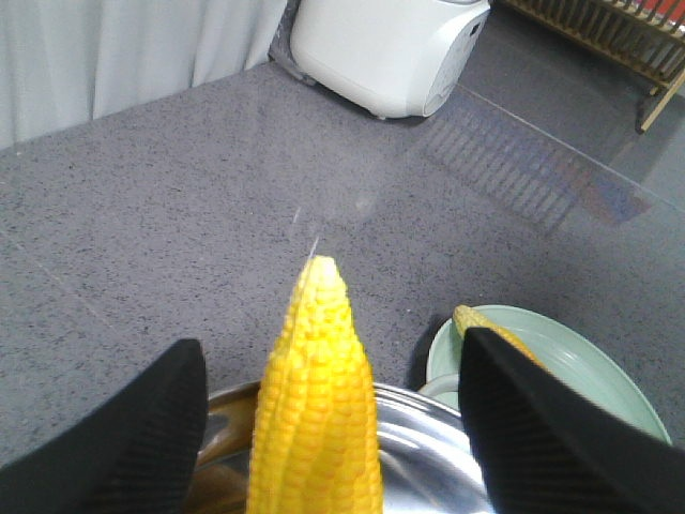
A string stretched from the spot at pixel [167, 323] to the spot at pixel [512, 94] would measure 68.8 centimeters.
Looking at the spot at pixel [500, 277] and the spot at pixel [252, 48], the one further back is the spot at pixel [252, 48].
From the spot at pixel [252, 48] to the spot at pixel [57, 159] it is 28.0 centimeters.
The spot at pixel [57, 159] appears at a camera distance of 42.2 centimeters.
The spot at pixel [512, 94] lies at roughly 83.6 centimeters from the camera.
